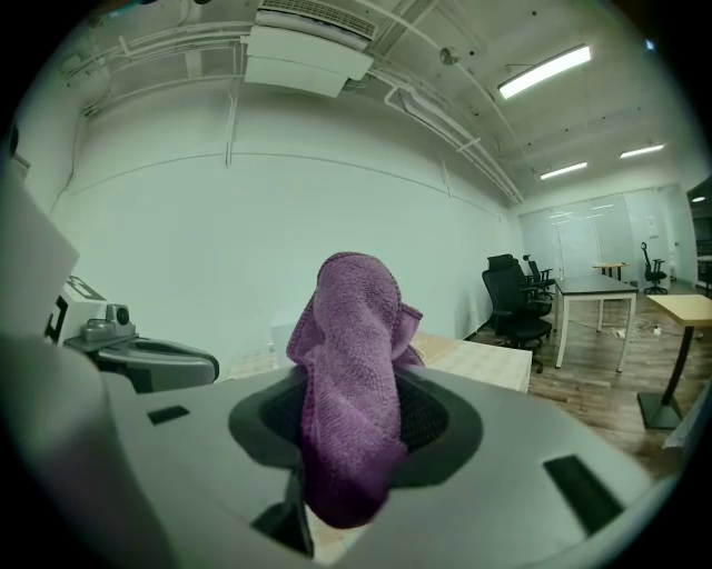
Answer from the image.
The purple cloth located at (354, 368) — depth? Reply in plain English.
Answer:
The purple cloth located at (354, 368) is at a depth of 69 mm.
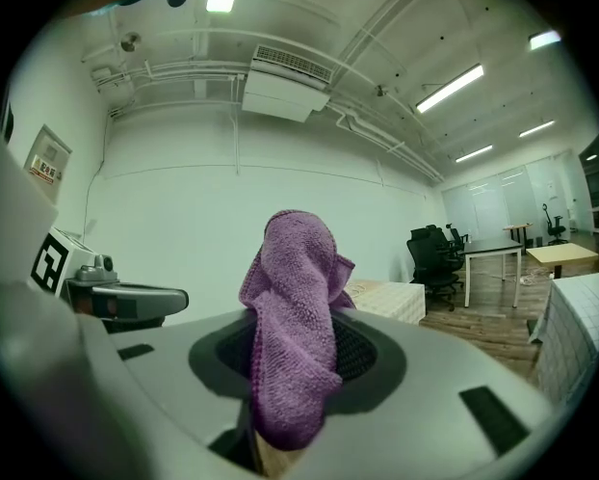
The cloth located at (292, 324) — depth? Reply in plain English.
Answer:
The cloth located at (292, 324) is at a depth of 69 mm.
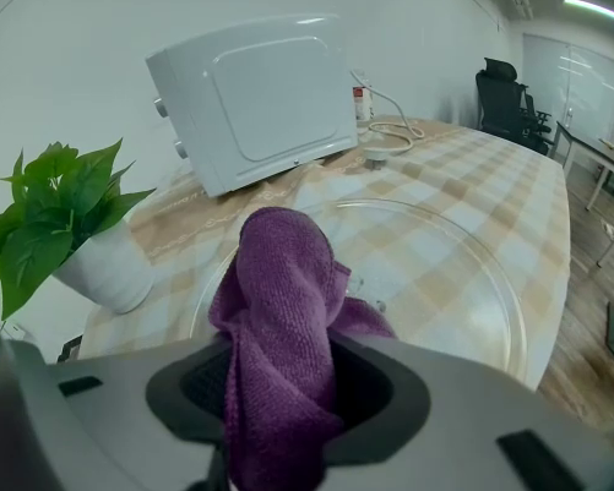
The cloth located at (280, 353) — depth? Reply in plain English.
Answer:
The cloth located at (280, 353) is at a depth of 69 mm.
